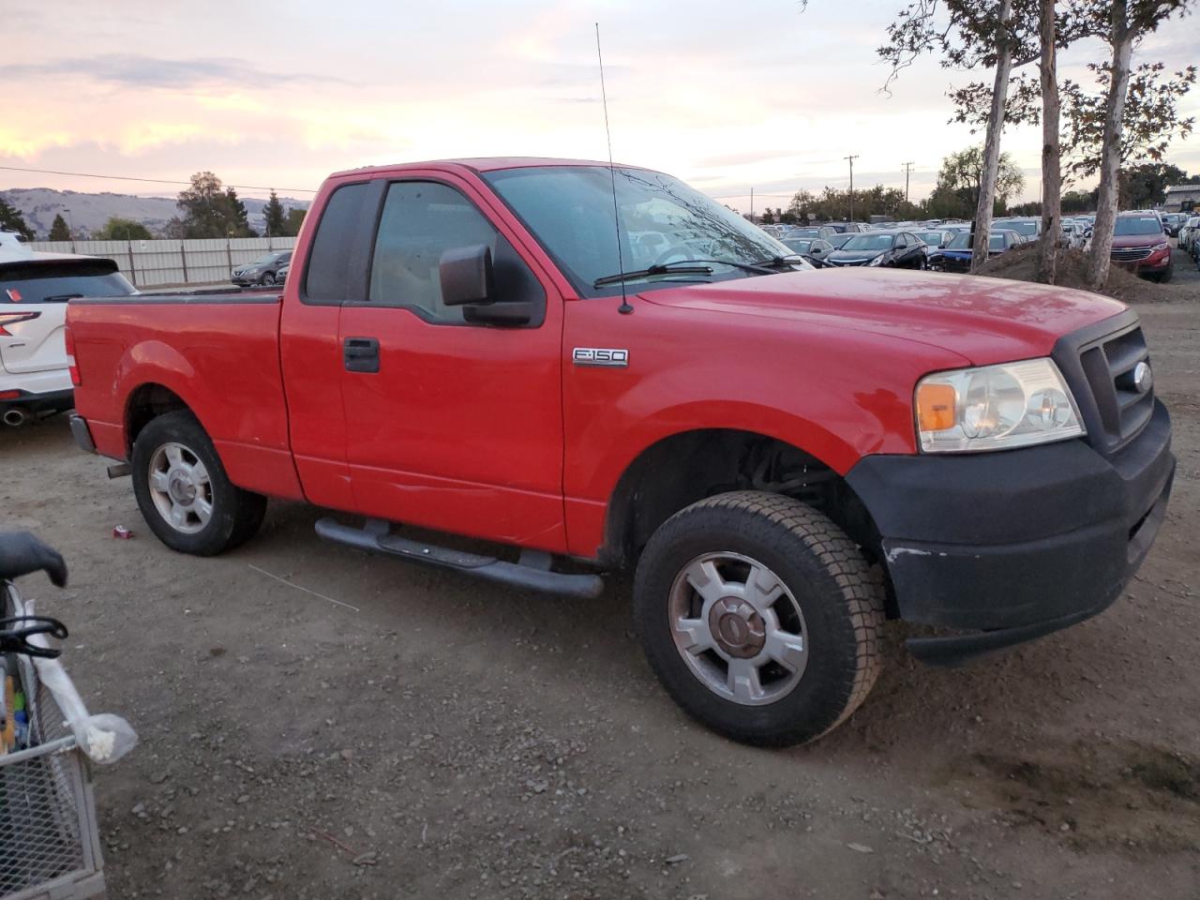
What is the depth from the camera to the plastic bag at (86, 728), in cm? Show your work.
Opposite edges: (18, 611), (129, 752)
True size across the line of sight ≈ 39.9 cm
Size in pixels = √((129 - 18)² + (752 - 611)²) = 179 px
Focal length ≈ 950 px
Depth = focal length × true size / size in pixels = 950 × 39.9 / 179 = 211.8 cm
